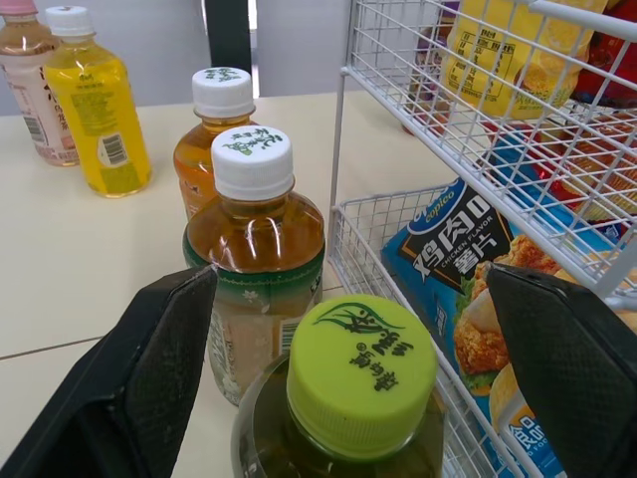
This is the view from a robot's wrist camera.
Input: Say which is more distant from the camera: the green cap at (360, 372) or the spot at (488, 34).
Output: The spot at (488, 34) is further.
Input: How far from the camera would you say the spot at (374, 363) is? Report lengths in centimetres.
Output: About 7.3 centimetres from the camera.
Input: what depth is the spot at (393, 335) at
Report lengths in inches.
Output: 3.1 inches or so.
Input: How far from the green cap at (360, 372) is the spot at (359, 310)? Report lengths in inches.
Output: About 0.6 inches.
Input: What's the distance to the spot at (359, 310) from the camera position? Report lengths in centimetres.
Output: I'd estimate 8.4 centimetres.
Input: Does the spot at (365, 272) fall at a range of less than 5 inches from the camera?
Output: nope
